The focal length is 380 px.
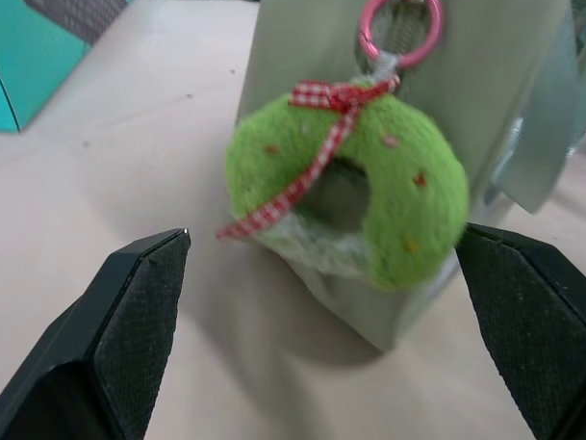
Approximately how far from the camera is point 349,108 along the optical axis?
9.9 cm

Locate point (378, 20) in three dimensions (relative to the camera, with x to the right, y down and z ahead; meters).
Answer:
(0.024, -0.056, 0.106)

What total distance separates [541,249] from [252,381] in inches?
4.35

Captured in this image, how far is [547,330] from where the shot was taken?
0.218 feet

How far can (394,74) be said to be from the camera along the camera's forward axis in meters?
0.103

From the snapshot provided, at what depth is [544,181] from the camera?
0.487ft

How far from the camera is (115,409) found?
0.061m

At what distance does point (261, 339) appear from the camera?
0.159 m

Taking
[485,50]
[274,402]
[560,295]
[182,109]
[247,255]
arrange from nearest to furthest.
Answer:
[560,295] < [485,50] < [274,402] < [247,255] < [182,109]

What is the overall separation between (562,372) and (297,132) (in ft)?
0.257

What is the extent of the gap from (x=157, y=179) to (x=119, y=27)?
28.1cm

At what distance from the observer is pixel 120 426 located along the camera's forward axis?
6.2cm

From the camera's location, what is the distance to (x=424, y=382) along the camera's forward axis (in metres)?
0.154

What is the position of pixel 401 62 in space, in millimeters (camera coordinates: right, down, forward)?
(29, -42, 102)

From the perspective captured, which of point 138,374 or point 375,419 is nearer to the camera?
point 138,374

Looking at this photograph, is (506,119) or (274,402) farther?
(274,402)

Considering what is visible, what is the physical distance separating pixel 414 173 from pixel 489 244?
2.3 centimetres

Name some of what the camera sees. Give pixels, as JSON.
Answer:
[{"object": "green plush keychain", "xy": [350, 194]}]
